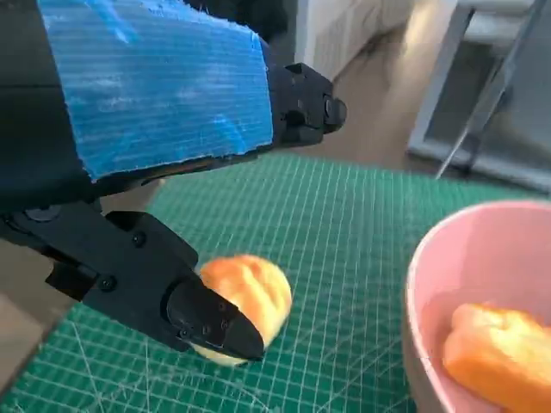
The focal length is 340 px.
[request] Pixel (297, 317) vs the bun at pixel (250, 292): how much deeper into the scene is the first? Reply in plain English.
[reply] Along the optical axis, pixel (297, 317) is offset behind the bun at pixel (250, 292) by 1.6 in.
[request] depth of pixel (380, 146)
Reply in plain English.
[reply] The camera is separated from pixel (380, 146) by 60.4 in.
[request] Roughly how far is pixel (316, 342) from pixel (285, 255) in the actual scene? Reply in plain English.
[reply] The estimated distance from pixel (285, 255) to pixel (316, 342) is 3.3 in.
